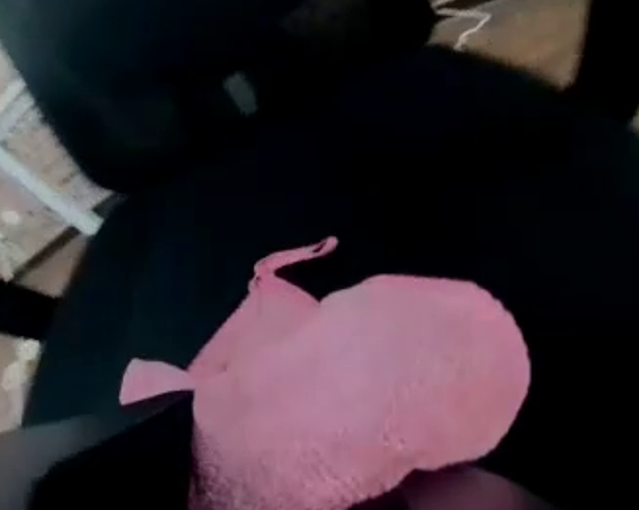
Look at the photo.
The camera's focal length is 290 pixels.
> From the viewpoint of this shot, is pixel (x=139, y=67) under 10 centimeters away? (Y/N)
N
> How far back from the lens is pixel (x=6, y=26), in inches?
6.1 inches
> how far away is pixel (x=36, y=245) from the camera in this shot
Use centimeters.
123.4 centimeters
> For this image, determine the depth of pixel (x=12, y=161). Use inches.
21.1 inches
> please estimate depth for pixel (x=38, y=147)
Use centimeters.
92.4 centimeters
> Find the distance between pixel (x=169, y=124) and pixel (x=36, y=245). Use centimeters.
179.3 centimeters
